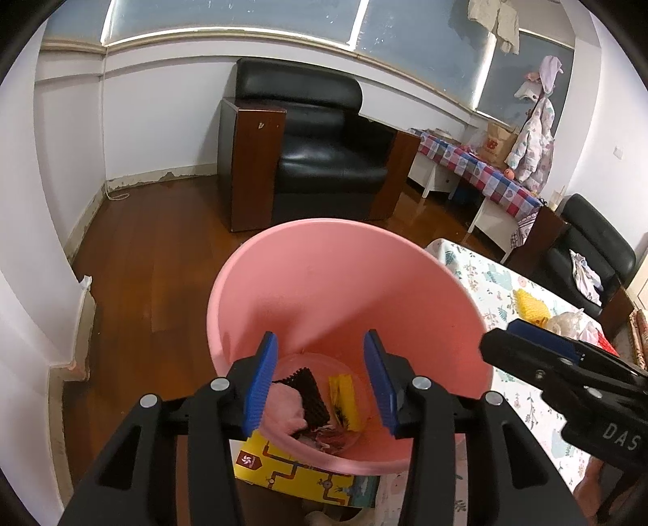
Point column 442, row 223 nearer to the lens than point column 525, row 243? No.
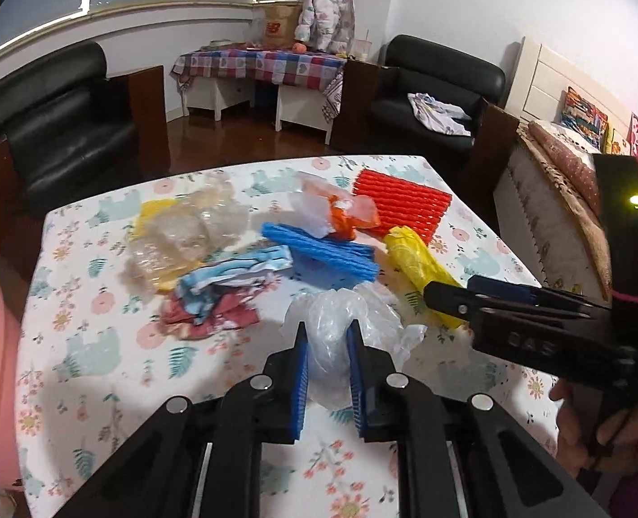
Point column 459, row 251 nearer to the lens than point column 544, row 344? No.
